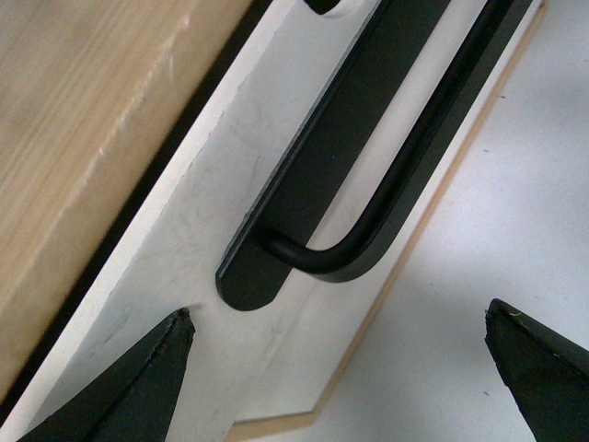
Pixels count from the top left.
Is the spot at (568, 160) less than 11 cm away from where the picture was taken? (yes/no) No.
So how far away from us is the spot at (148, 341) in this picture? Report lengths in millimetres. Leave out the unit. 82
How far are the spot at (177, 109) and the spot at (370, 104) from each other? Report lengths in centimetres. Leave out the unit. 5.9
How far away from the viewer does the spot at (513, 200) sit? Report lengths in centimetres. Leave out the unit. 23.6
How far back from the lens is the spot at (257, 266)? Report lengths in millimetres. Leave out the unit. 107
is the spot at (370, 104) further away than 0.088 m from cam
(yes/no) Yes.
